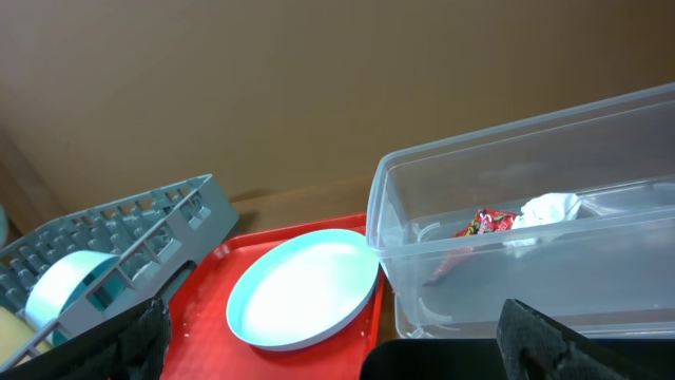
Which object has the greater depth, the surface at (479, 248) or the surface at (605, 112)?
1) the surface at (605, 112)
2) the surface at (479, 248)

1

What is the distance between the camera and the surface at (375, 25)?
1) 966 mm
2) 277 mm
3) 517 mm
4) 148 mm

3

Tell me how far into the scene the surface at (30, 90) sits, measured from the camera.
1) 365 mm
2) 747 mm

2

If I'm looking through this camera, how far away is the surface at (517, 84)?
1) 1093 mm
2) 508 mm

2

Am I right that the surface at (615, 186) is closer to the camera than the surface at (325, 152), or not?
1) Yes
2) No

1

